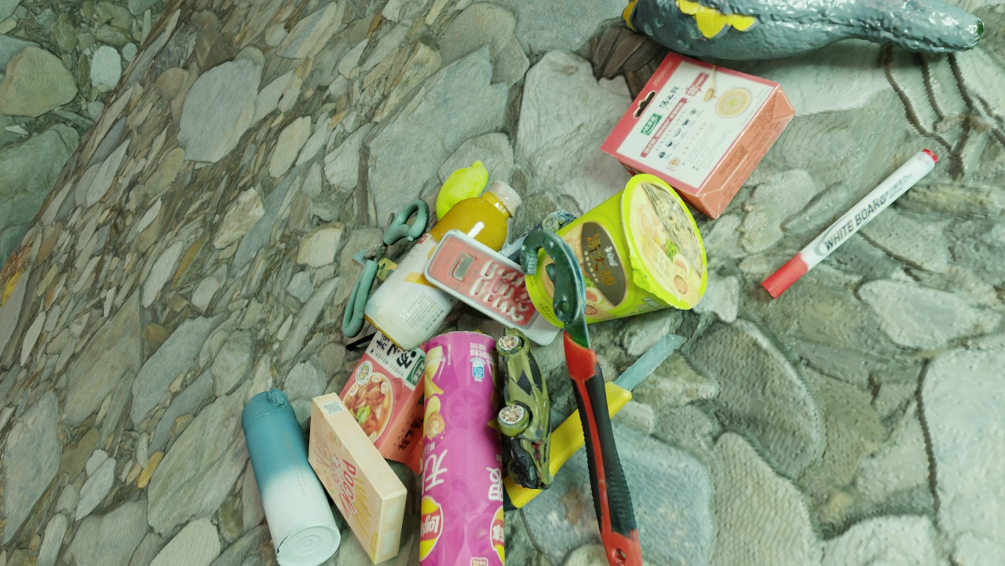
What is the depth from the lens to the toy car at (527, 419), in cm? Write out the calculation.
Edge pixels: (520, 331), (524, 487)
Actual size parallel to the image plane ≈ 12.9 cm
Size in pixels = √((524 - 520)² + (487 - 331)²) = 156 px
Focal length ≈ 720 px
Depth = focal length · actual size / size in pixels = 720 · 12.9 / 156 = 59.5 cm
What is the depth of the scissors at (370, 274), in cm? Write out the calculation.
Edge pixels: (425, 203), (342, 333)
Actual size parallel to the image plane ≈ 17.6 cm
Size in pixels = √((425 - 342)² + (333 - 203)²) = 154 px
Depth = focal length · actual size / size in pixels = 720 · 17.6 / 154 = 82.3 cm
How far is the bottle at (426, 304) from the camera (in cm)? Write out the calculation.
Edge pixels: (511, 188), (384, 336)
Actual size parallel to the image plane ≈ 19.1 cm
Size in pixels = √((511 - 384)² + (336 - 188)²) = 195 px
Depth = focal length · actual size / size in pixels = 720 · 19.1 / 195 = 70.5 cm
